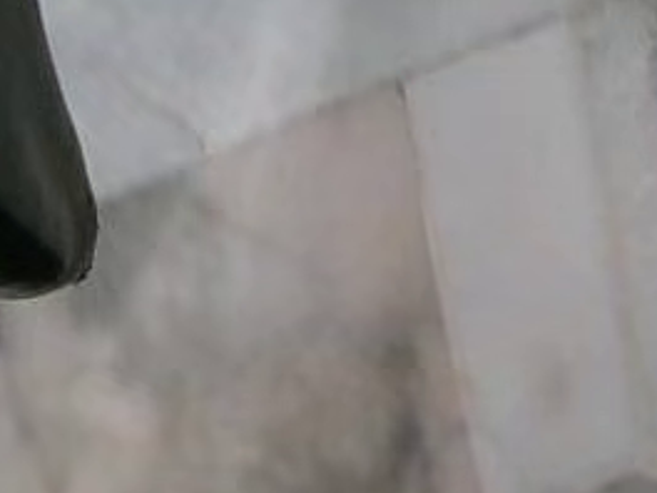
depth from camera for the surface at x=200, y=18
Answer:
about 62.8 cm
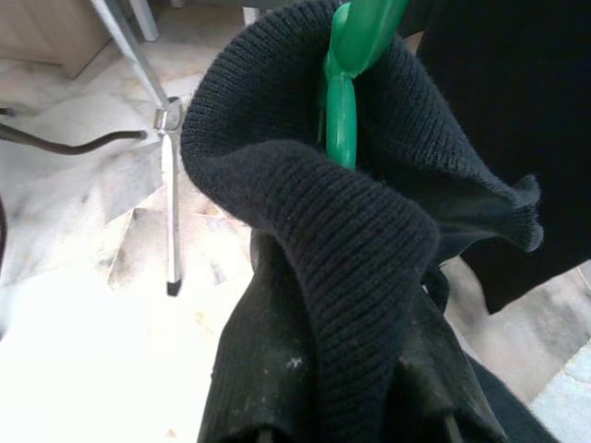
depth from camera for the surface at x=343, y=77
Answer:
about 7.0 cm
